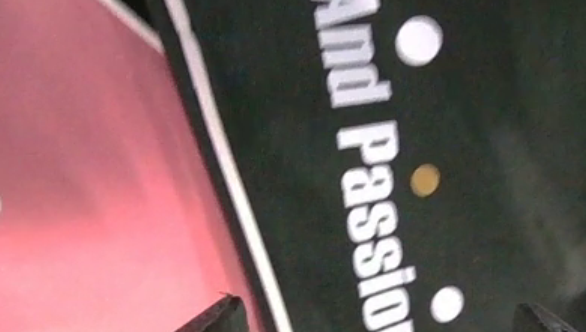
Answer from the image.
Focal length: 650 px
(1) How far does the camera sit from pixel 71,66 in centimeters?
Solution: 17
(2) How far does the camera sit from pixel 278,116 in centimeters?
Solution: 17
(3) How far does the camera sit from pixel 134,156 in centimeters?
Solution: 17
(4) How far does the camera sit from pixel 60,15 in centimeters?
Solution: 17
